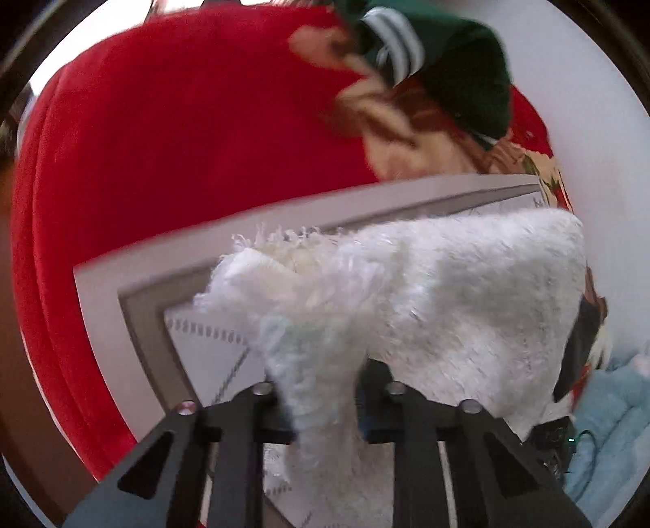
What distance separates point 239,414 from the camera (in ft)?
0.219

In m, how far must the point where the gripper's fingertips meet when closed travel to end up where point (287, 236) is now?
0.074

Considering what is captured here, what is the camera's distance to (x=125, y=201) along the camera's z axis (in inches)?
4.88

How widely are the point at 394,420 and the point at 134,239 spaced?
0.570 ft

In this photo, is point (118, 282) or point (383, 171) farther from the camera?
point (383, 171)

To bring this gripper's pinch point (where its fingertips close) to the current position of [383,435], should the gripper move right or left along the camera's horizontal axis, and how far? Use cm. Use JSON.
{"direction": "right", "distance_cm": 1.9}

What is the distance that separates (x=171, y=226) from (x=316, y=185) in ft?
0.370

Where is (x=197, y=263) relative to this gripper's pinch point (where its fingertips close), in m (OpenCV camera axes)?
(-0.081, -0.043, 0.011)

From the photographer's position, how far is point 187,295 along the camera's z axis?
0.447 feet

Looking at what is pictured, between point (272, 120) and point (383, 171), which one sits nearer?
point (272, 120)

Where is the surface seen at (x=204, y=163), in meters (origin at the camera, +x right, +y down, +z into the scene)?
(-0.089, -0.083, 0.152)

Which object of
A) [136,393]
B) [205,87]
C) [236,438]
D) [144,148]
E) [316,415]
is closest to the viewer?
[236,438]

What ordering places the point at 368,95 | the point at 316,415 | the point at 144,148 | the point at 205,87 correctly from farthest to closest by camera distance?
the point at 368,95, the point at 205,87, the point at 144,148, the point at 316,415

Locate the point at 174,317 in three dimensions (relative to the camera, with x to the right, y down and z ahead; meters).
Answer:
(-0.093, 0.025, 0.130)

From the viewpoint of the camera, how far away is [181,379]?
0.414 feet

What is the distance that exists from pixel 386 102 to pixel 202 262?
0.265 metres

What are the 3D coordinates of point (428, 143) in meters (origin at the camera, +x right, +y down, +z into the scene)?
(0.127, -0.164, 0.255)

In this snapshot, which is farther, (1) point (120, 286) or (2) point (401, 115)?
(2) point (401, 115)

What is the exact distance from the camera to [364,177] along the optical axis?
206 millimetres

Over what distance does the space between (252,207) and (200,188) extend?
41mm

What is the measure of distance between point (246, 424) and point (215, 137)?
190mm

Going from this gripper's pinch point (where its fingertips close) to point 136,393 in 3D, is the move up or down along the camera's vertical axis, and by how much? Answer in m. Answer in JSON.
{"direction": "down", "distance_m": 0.041}

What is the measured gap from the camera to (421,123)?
25.9cm

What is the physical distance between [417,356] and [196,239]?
0.151 m

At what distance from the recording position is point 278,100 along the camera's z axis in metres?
0.181

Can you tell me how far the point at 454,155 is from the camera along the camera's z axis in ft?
0.912

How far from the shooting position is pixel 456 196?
25.6 centimetres
